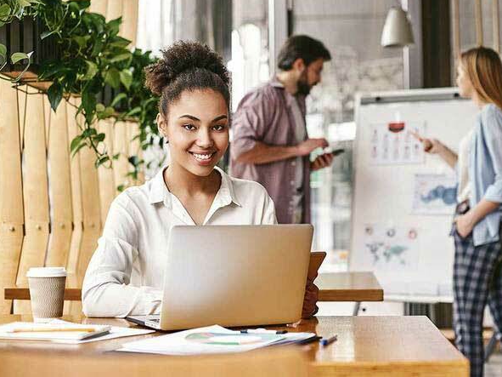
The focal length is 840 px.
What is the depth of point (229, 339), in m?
1.45
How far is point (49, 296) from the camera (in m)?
1.97
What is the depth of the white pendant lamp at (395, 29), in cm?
600.0
